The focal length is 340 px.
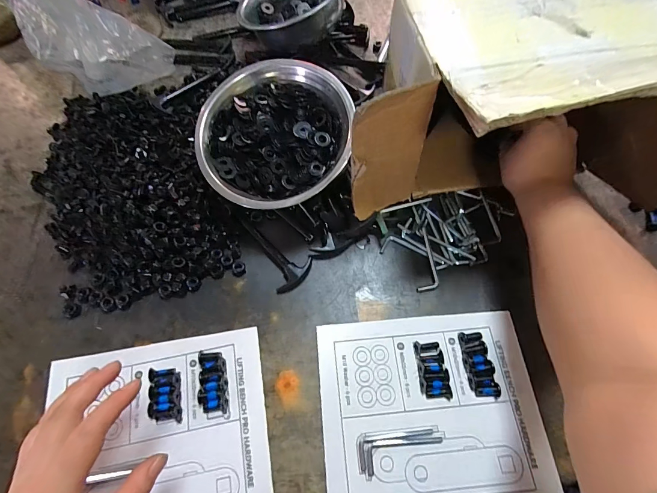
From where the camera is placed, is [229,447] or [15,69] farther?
[15,69]

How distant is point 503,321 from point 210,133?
408 mm

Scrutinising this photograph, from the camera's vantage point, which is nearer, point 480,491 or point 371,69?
point 480,491

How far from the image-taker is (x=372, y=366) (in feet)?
1.208

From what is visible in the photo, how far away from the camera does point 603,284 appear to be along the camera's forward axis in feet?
0.871

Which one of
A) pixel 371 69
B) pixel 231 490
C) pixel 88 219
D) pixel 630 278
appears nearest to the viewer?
pixel 630 278

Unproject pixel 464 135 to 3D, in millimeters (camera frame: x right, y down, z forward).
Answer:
(192, -156, 474)

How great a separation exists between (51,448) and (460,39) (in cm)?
46.7

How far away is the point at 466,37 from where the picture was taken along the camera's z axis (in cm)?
31.7

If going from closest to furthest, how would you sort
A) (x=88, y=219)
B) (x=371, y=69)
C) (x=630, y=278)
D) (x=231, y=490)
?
(x=630, y=278)
(x=231, y=490)
(x=88, y=219)
(x=371, y=69)

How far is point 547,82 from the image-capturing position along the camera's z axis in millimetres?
262

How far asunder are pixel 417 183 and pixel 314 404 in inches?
12.06

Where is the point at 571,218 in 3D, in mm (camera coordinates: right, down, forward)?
(223, -26, 308)

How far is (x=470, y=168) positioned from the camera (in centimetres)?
46.4

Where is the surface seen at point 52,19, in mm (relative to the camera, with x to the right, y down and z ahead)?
(-343, -282, 417)

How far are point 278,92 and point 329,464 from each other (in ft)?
1.382

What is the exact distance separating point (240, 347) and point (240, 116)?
276 mm

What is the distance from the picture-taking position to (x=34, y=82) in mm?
549

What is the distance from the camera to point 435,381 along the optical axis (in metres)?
0.355

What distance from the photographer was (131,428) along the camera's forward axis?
13.57 inches

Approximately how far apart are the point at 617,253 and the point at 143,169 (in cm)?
51.5

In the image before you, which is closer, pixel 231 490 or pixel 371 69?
pixel 231 490

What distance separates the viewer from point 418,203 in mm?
442
